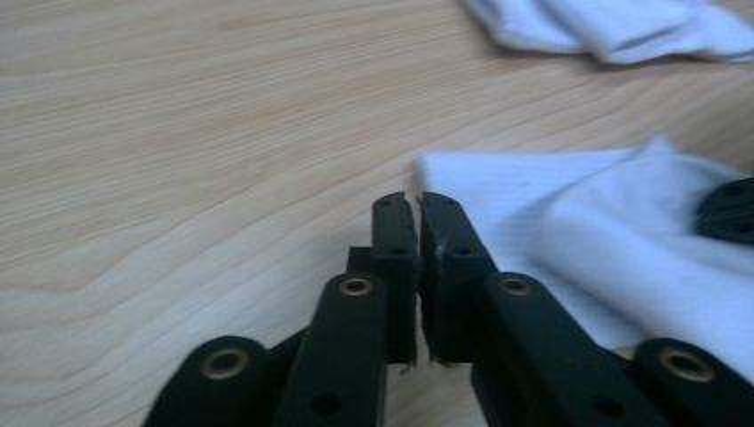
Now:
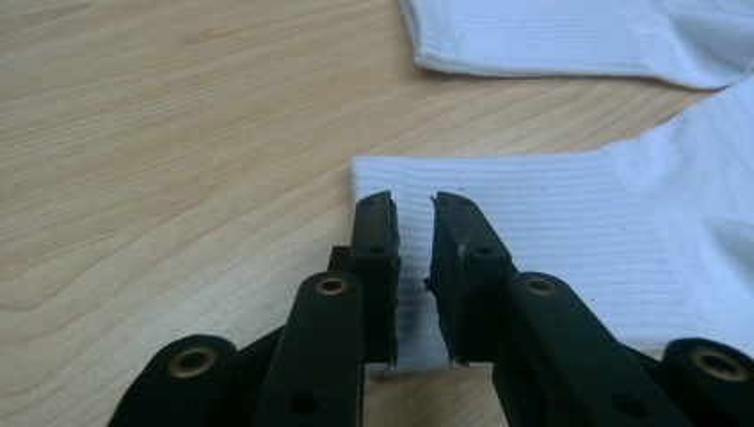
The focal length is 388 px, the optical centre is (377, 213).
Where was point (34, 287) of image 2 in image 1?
[74, 268]
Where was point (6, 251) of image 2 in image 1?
[43, 229]
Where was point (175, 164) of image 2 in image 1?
[218, 150]
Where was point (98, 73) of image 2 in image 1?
[134, 52]
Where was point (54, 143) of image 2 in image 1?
[90, 120]
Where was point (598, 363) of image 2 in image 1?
on the gripper
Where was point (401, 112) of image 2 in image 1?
[446, 113]
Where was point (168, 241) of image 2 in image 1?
[214, 227]
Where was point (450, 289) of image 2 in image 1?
on the gripper
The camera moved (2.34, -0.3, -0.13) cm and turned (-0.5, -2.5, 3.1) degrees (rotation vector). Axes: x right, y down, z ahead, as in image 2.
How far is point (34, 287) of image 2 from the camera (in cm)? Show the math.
In image 1: (74, 268)
Lens distortion: small
Without the rotation = (74, 268) rotated by (0.5, 2.5, -3.1) degrees = (104, 278)
Shift in x = 104 - 34 = 70 px
Pixels from centre = 104 - 377 = -273 px
Depth = (focal length * move right - pixels from centre * move ahead) / shift = (388 * 2.34 - (-273) * (-0.13)) / 70 = (907.92 - 35.49) / 70 = 872.43 / 70 = 12.5 cm
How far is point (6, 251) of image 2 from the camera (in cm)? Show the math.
In image 1: (43, 229)
Lens distortion: small
Without the rotation = (43, 229) rotated by (0.5, 2.5, -3.1) degrees = (73, 242)
Shift in x = 73 - 6 = 67 px
Pixels from centre = 73 - 377 = -304 px
Depth = (focal length * move right - pixels from centre * move ahead) / shift = (388 * 2.34 - (-304) * (-0.13)) / 67 = (907.92 - 39.52) / 67 = 868.4 / 67 = 13.0 cm
